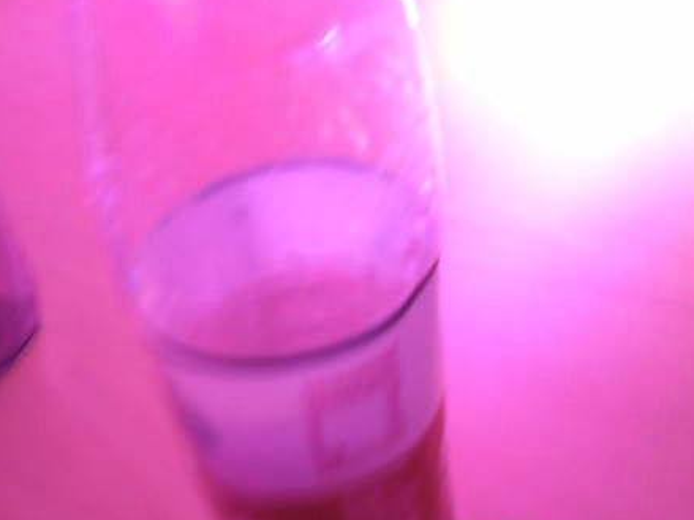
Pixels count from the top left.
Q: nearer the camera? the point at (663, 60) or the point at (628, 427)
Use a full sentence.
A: Between the point at (663, 60) and the point at (628, 427), the lens is nearest to the point at (628, 427).
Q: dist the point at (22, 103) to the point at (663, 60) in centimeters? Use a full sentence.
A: A string stretched from the point at (22, 103) to the point at (663, 60) would measure 45.1 cm.
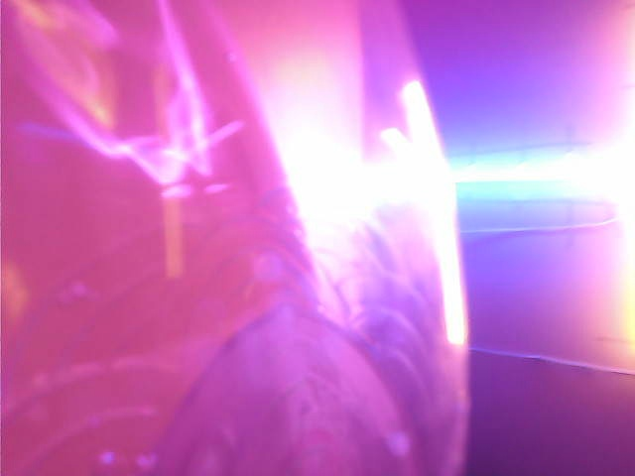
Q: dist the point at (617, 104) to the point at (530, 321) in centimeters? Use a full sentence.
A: A string stretched from the point at (617, 104) to the point at (530, 321) would measure 75.1 cm.
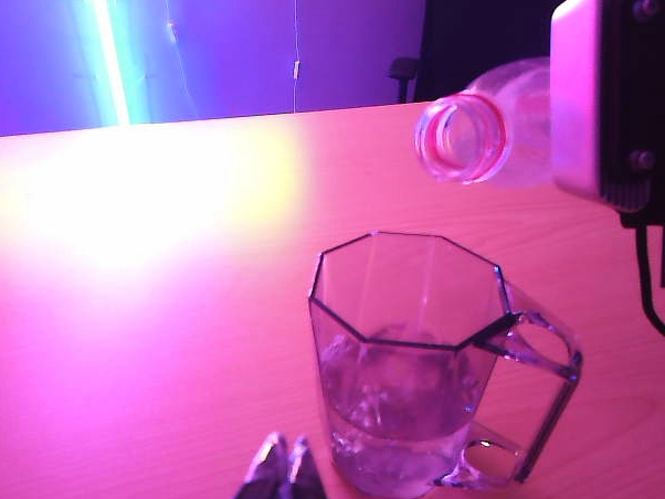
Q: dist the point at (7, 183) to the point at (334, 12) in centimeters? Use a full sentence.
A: A string stretched from the point at (7, 183) to the point at (334, 12) would measure 149.2 cm.
